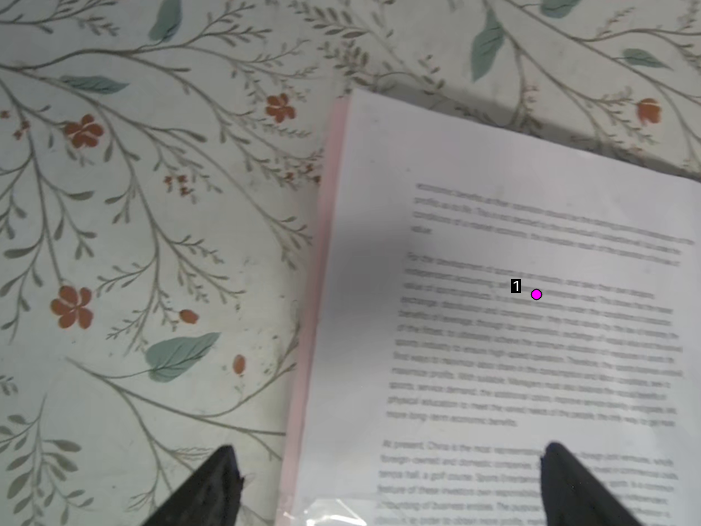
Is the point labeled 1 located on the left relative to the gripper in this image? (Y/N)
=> N
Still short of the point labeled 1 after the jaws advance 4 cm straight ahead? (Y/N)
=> Y
